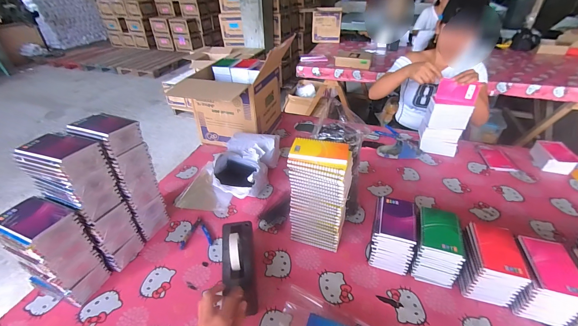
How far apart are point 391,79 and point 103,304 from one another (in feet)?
4.05

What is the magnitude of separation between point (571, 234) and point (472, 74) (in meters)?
0.58

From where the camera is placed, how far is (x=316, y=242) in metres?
0.73

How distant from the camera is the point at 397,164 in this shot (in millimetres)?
1051

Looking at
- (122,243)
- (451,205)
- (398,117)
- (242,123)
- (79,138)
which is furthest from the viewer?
(398,117)

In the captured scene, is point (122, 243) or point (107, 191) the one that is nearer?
point (107, 191)

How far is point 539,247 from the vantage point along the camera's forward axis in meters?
0.59

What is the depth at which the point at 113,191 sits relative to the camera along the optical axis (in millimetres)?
635

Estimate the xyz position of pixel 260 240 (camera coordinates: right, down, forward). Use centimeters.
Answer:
(-8.2, 22.3, 75.7)

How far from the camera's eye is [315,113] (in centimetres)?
267.3

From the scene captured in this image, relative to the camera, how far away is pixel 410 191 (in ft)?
3.06

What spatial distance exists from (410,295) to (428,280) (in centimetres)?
6.7

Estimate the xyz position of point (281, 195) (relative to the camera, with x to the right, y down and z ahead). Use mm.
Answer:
(-25, 115, 921)

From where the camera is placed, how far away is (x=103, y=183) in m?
0.60

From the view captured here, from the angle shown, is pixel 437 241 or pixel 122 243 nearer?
pixel 437 241

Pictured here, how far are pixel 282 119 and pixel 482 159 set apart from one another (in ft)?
2.92

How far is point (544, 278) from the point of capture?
0.53m

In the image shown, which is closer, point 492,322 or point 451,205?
point 492,322

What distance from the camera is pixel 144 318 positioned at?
0.60 meters

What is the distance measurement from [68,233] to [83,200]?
74 mm

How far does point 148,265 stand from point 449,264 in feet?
2.44

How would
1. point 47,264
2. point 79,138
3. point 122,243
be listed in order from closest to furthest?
point 47,264, point 79,138, point 122,243

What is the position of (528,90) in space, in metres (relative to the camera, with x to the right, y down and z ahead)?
(1.661, -0.500, 1.833)
